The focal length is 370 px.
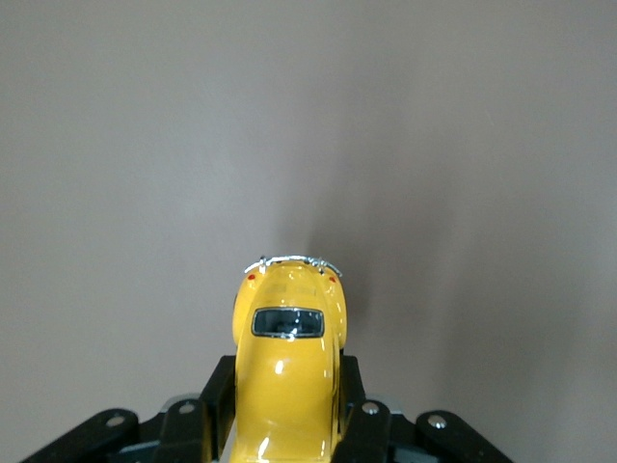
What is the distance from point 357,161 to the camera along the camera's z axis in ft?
1.026

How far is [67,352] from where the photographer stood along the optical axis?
31.0 centimetres

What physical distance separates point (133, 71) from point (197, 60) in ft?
0.168

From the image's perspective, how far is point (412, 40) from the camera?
307 millimetres

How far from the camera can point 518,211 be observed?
326 millimetres

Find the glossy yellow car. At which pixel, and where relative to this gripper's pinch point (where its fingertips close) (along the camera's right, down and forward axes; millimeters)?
(287, 357), offset (2, -20, -34)

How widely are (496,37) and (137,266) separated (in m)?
0.357

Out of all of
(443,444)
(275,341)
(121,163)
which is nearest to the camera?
(443,444)

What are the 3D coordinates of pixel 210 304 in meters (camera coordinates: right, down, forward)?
(-0.085, 0.058, 0.314)

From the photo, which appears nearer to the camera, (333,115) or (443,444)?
(443,444)

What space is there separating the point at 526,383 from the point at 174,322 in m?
0.321

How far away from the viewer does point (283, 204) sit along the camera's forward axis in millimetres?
312

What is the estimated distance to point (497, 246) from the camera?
32.7cm

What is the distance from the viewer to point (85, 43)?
291 millimetres

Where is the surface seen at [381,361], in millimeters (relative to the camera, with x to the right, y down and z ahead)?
(61, 111, 329)

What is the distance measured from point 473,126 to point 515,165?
50 mm

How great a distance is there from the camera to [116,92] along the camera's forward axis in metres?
0.295

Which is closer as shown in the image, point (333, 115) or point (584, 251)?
point (333, 115)
